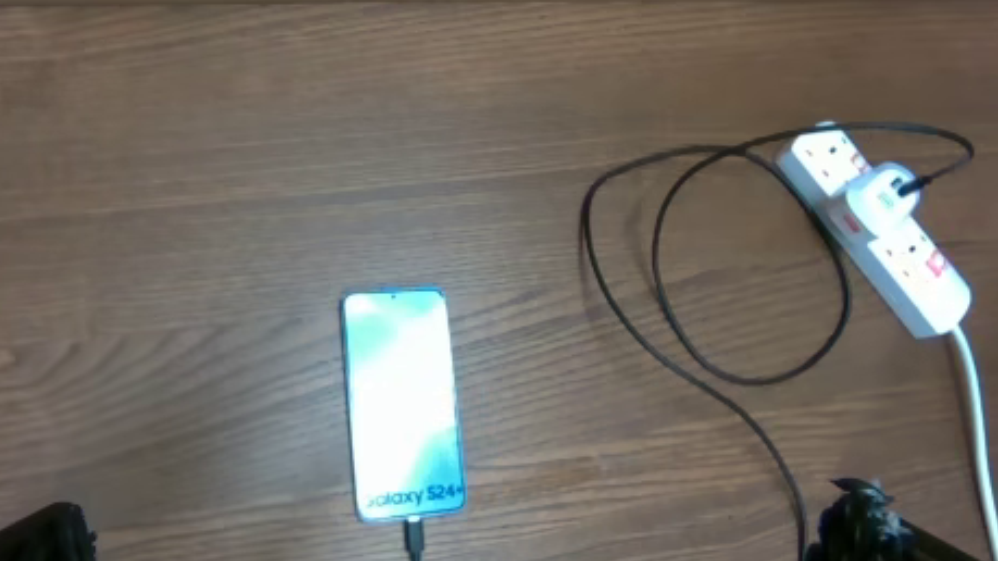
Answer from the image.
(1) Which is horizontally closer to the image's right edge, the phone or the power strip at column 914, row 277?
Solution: the power strip
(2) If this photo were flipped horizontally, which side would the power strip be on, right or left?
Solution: left
